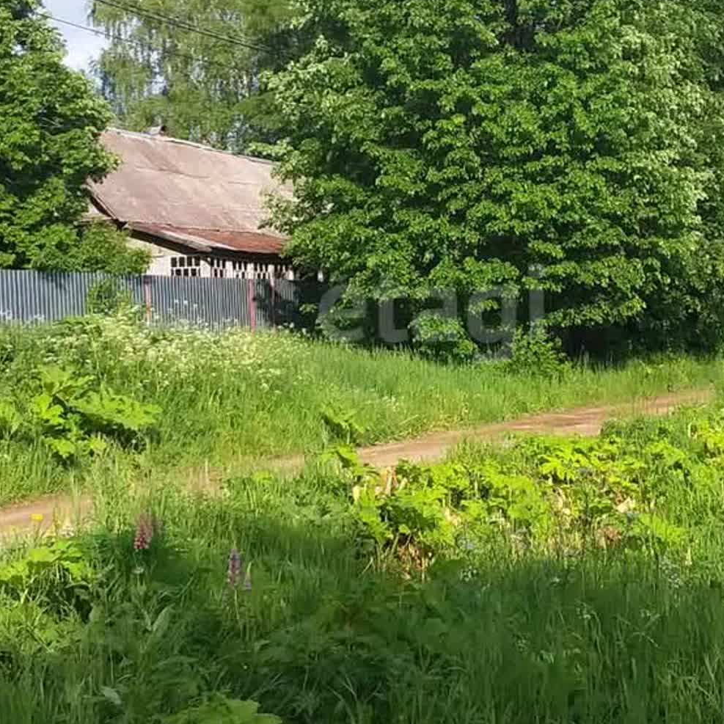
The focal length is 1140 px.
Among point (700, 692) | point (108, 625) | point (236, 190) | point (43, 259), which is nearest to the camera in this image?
point (700, 692)

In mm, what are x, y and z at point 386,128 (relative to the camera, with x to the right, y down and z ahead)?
(403, -3853, 18568)

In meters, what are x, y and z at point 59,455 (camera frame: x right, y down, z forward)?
(-2.32, 0.71, 8.95)

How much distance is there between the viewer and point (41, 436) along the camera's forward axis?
8.95 m

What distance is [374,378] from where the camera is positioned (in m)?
15.0

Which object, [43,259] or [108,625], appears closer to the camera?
[108,625]

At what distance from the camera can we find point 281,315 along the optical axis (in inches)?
916

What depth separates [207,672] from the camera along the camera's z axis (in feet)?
12.8

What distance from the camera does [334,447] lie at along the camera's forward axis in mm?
7758

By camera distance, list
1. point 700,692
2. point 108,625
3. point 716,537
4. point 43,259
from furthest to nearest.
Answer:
point 43,259 → point 716,537 → point 108,625 → point 700,692

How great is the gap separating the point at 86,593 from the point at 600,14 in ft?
50.2

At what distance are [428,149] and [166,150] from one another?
16304 millimetres

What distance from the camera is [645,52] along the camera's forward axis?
60.9 feet

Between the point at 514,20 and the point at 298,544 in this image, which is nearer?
the point at 298,544

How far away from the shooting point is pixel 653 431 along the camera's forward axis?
9.13m

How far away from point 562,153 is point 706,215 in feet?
17.3

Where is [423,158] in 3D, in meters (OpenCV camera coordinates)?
(1.00, -3.28, 18.16)

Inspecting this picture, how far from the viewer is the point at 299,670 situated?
12.8 ft

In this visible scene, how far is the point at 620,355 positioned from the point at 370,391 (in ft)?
31.0

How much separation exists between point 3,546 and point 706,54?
63.2ft

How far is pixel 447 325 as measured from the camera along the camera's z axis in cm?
1827

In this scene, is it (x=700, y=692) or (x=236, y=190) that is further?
(x=236, y=190)

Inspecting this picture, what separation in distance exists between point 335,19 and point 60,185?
5.98 m
